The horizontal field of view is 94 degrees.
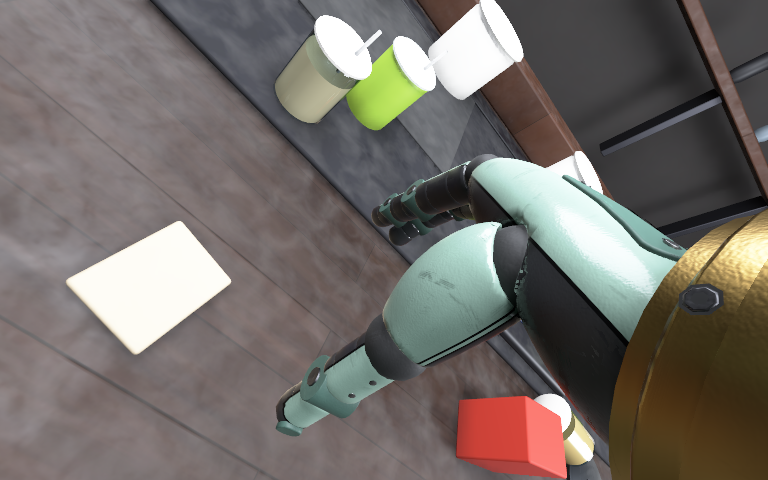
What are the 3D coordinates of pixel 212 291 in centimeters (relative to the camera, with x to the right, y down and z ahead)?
(-19.3, 5.8, 40.4)

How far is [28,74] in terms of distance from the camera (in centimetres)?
36.3

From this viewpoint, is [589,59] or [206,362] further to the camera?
[589,59]

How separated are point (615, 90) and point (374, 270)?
7.363ft

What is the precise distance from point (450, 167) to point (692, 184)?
232.5 cm

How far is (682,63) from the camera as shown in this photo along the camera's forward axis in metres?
1.93

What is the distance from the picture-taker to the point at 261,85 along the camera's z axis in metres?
0.55

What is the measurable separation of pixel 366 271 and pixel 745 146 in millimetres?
2223

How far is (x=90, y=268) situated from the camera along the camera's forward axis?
0.34 m

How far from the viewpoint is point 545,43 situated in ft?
6.80

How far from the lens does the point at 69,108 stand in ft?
1.24

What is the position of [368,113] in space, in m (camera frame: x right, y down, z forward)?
(-0.029, -0.238, 0.676)

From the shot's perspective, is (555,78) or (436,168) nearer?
(436,168)

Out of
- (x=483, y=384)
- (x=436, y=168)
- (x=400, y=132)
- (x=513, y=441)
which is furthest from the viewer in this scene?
(x=436, y=168)

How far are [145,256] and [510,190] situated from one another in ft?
1.30

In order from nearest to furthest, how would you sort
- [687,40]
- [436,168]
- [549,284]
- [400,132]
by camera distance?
[549,284] < [400,132] < [436,168] < [687,40]

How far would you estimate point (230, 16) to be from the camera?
1.833 ft

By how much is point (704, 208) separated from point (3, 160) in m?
3.23

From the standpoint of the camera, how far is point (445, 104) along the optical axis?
3.206 ft

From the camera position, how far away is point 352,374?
98 mm

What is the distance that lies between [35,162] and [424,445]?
0.59 metres

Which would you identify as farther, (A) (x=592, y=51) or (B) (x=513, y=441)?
(A) (x=592, y=51)

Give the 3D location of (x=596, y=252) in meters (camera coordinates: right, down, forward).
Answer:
(0.036, 0.002, 0.061)
